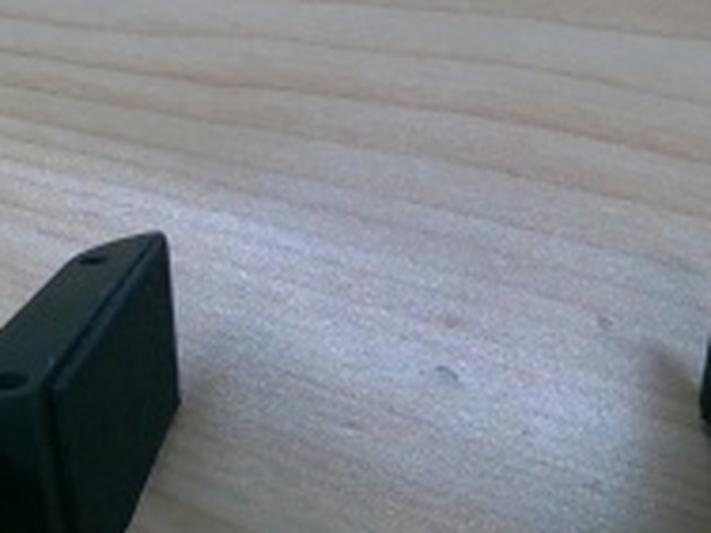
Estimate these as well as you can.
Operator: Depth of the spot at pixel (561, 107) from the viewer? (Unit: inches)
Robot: 4.9
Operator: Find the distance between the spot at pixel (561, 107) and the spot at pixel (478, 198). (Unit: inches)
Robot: 0.9
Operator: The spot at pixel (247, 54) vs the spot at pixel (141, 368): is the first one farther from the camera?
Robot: Yes
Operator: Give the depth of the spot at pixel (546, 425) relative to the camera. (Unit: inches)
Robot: 4.0
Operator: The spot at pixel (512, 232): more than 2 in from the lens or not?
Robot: Yes
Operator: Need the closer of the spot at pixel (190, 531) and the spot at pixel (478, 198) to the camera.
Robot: spot at pixel (190, 531)
